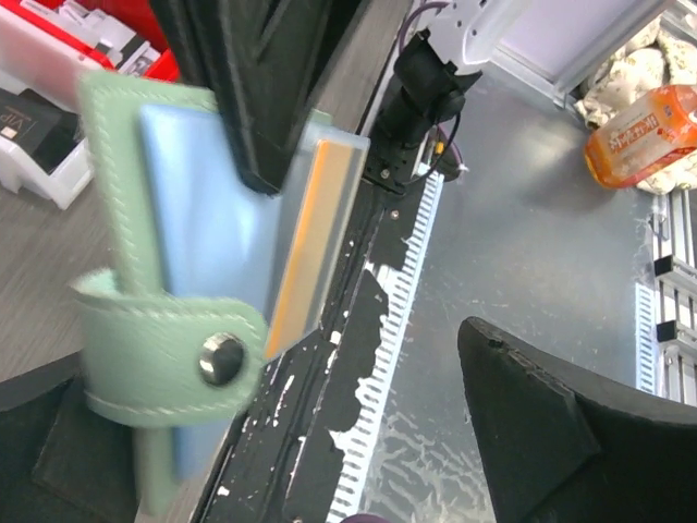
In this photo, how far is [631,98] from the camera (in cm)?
78.5

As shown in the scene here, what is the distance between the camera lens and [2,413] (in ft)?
0.218

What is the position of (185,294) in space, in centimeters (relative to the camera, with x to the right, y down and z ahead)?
(-3.7, 0.8, 10.6)

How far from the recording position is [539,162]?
738 millimetres

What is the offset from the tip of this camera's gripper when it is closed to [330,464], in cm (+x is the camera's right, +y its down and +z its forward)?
(-0.7, 17.0, 28.6)

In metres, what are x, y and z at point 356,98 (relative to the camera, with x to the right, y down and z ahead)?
(0.010, -0.220, 0.639)

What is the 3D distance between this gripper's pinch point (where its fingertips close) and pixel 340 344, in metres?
0.343

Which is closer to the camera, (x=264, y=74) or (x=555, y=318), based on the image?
(x=264, y=74)

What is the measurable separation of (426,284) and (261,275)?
0.436 meters

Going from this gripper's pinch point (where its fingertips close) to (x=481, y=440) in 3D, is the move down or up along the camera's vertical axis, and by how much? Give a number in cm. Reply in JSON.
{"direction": "down", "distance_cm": 2.9}

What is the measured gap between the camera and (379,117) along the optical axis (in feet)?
2.040

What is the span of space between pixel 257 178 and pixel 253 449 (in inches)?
13.77

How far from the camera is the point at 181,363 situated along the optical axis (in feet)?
0.279

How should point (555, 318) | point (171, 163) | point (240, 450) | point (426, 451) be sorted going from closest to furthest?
point (171, 163) < point (240, 450) < point (426, 451) < point (555, 318)

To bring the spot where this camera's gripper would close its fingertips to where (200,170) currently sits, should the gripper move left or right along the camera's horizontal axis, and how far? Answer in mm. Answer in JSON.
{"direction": "left", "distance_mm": 25}

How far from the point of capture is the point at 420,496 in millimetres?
458

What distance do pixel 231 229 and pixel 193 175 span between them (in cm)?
1.9

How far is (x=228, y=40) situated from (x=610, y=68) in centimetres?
86.3

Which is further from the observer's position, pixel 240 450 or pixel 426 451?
pixel 426 451

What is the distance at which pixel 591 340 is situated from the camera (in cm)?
63.5

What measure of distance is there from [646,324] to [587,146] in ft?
0.984

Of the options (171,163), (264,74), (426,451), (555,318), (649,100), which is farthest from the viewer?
(649,100)

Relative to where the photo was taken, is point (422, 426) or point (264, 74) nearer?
point (264, 74)

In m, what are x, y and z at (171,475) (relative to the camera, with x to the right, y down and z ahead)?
(-0.042, 0.050, 0.107)

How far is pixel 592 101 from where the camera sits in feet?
2.692

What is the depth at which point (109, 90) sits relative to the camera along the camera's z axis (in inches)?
3.66

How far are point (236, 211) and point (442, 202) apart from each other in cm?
52.5
